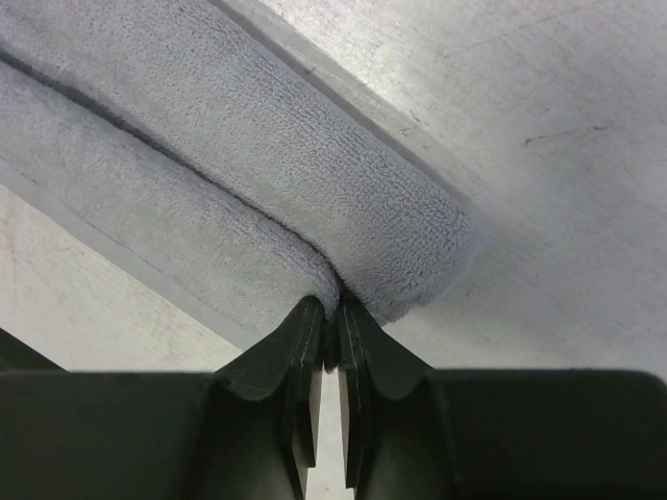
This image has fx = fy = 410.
> How far in front of the tool tip does the towel at pixel <172, 70> sit along the gripper's axis, ignoring sideways offset?
a) 12cm b) 2cm c) 4cm d) 7cm
c
> Does the towel at pixel <172, 70> lie left or right of the jaws?
a) right b) left
b
